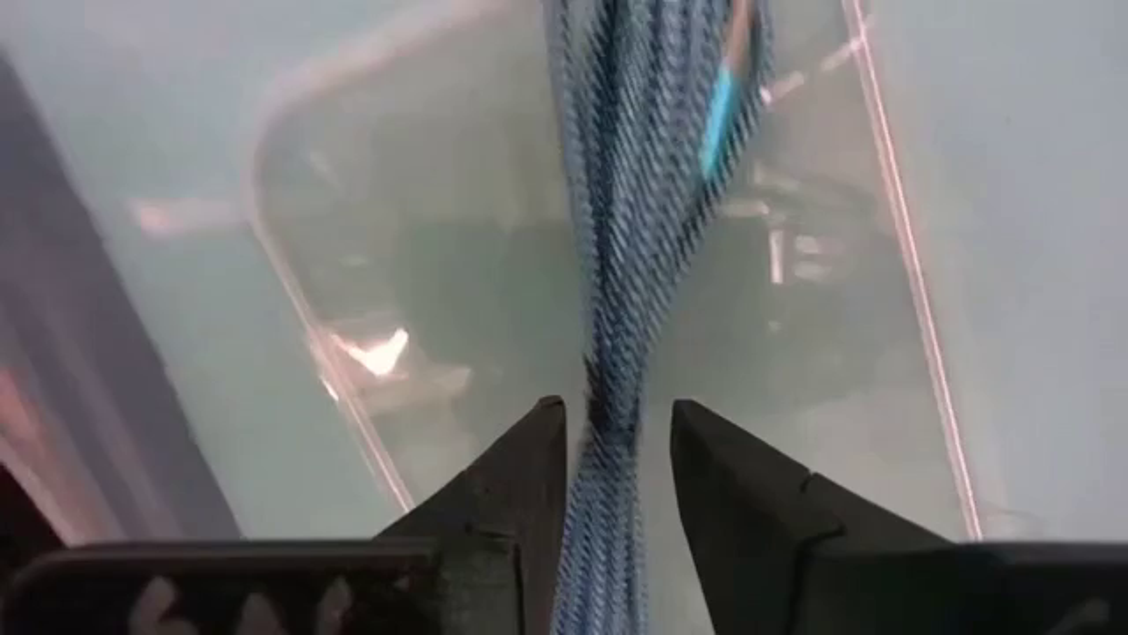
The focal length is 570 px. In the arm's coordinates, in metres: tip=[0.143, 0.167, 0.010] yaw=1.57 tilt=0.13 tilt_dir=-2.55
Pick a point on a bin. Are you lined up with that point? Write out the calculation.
Bin: at (319, 355)
Spot straight below the gripper: (621, 416)
Gap right in the picture: about -0.064 m
Gap up in the picture: about 0.009 m
Picture right, in the arm's axes = (cos(yaw), sin(yaw)) = (cos(1.57), sin(1.57)) = (0.001, 1.000)
Picture up, in the arm's axes = (-sin(yaw), cos(yaw)) = (-1.000, 0.001)
Move = gap right * picture right + gap up * picture up = -0.064 * (0.001, 1.000) + 0.009 * (-1.000, 0.001) = (-0.009, -0.064) m
Goal = tip + move = (0.143, 0.167) + (-0.009, -0.064) = (0.134, 0.103) m
Distance to move = sqrt((-0.009)^2 + (-0.064)^2) = 0.065 m
Lined up (within 0.02 m)? 0.065 >= 0.02, so no
